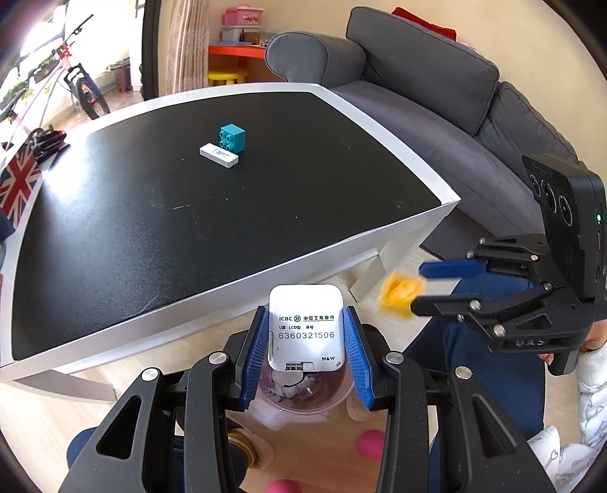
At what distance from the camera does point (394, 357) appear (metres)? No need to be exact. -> 0.08 m
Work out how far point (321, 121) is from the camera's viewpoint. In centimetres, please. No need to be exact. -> 40 cm
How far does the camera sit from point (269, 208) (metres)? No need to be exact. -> 0.24 m
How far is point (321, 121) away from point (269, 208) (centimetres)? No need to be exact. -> 27 cm
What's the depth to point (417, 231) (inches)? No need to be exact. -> 17 in
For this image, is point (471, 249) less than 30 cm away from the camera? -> No
